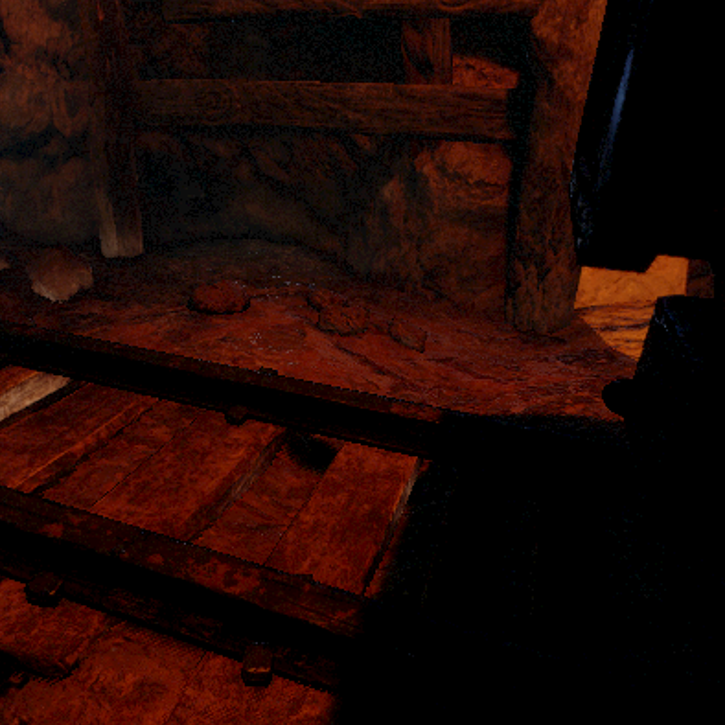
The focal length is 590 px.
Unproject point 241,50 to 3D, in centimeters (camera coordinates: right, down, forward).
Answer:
(-77, -197, 380)

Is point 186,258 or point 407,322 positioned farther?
point 186,258

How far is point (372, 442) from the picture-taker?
5.02 feet

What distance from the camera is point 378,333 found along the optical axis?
8.85 feet

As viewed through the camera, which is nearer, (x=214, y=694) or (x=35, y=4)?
(x=214, y=694)

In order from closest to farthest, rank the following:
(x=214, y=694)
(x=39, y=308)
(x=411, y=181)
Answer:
(x=214, y=694)
(x=39, y=308)
(x=411, y=181)

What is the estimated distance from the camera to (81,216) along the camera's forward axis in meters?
4.18

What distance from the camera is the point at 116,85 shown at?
3.38 m

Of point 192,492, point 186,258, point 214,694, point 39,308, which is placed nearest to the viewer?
point 214,694

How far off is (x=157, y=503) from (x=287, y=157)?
3.19m

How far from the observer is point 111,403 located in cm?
163

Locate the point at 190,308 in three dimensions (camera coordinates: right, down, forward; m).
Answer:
(-0.75, -0.23, 2.52)

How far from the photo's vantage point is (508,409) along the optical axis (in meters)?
2.05

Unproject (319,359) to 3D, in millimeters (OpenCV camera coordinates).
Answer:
(-160, -6, 2126)

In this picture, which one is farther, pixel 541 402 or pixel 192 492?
pixel 541 402

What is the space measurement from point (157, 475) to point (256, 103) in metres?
2.61

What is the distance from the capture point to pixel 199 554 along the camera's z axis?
0.98 meters

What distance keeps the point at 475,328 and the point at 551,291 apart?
392 mm

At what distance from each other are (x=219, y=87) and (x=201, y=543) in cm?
290

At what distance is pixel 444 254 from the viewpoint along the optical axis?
3.20m

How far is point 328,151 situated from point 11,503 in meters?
3.24

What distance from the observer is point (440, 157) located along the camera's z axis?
10.4 ft

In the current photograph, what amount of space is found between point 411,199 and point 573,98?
931 millimetres
